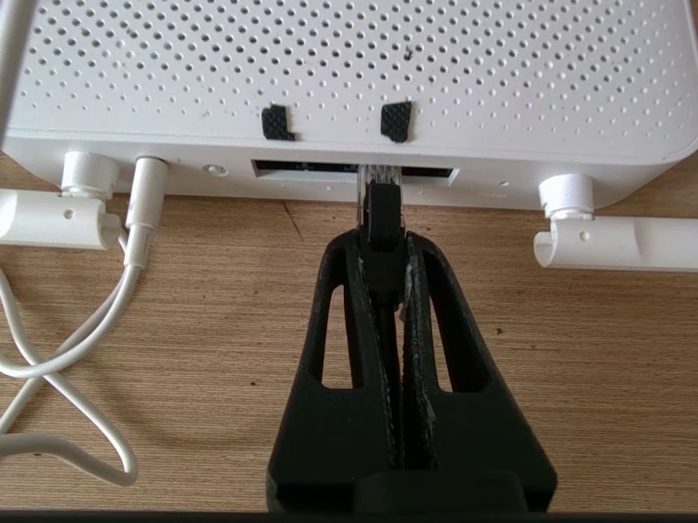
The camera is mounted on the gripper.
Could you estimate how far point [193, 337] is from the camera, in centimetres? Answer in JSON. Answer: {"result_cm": 13.4}
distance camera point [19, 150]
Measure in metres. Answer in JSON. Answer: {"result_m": 0.125}
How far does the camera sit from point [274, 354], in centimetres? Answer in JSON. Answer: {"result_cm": 13.3}
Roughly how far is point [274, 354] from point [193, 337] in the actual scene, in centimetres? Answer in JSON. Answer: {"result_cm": 2.4}
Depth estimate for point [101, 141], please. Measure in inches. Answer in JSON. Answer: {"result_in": 4.6}
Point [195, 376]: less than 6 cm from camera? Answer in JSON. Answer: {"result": false}
